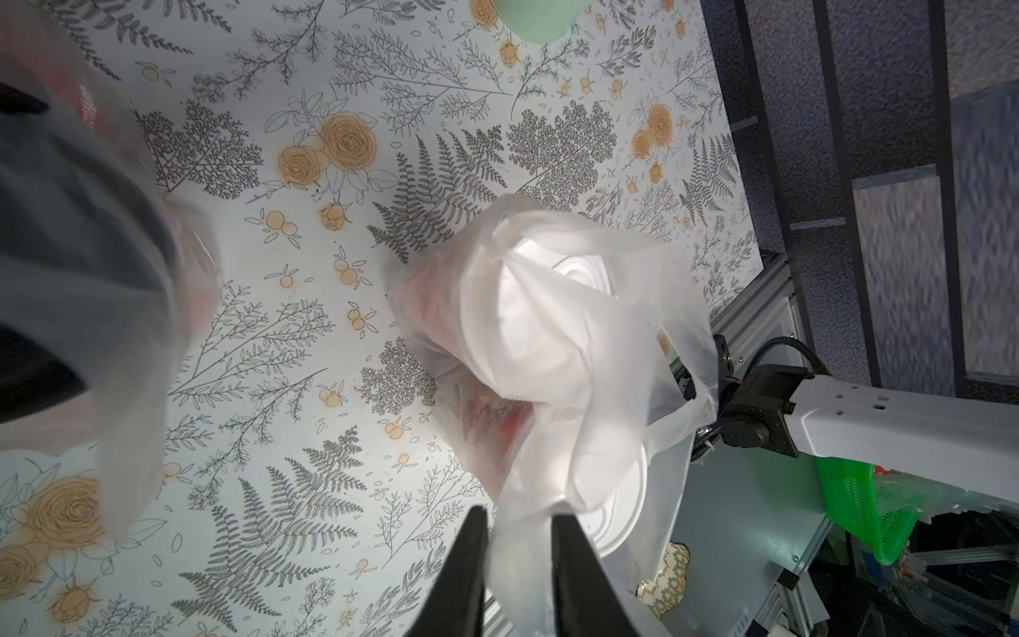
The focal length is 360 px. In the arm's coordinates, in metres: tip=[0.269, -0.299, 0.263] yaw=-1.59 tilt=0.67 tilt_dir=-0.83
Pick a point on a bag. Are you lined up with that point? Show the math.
Bag: at (539, 308)
Spot straight below the gripper: (373, 373)
Offset right in the picture ≈ 0.041 m
Offset up in the picture ≈ 0.052 m
Picture right, in the arm's axes = (cos(yaw), sin(yaw)) = (cos(-1.59), sin(-1.59)) = (-0.019, -1.000)
Picture up, in the arm's axes = (-sin(yaw), cos(yaw)) = (1.000, -0.019)
Move = offset right · picture right + offset up · picture up = 0.041 · (-0.019, -1.000) + 0.052 · (1.000, -0.019) = (0.051, -0.042) m
Goal = tip + move = (0.269, -0.299) + (0.051, -0.042) = (0.320, -0.341) m
Length of the move = √(0.051² + (-0.042)²) = 0.066 m
Lined up (within 0.02 m)? 0.066 ≥ 0.02, so no
